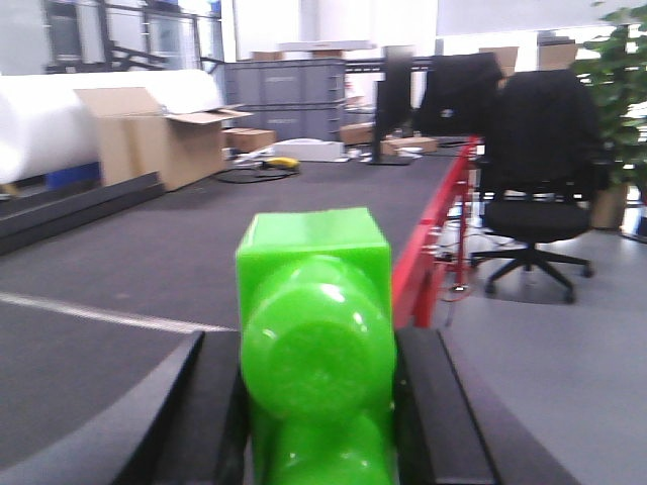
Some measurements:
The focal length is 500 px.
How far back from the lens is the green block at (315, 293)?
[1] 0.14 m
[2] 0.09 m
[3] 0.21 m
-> 2
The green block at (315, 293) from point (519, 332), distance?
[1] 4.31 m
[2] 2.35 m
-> 2
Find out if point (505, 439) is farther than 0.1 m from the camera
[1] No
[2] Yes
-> 1
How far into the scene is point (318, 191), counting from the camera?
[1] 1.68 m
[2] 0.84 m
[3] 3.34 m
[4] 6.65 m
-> 1
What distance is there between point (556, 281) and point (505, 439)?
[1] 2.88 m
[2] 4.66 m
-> 1
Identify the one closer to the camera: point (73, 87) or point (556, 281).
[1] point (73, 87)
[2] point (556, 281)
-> 1
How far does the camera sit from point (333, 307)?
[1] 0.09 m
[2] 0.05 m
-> 1
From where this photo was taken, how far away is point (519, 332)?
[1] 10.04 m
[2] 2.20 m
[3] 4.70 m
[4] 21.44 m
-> 2
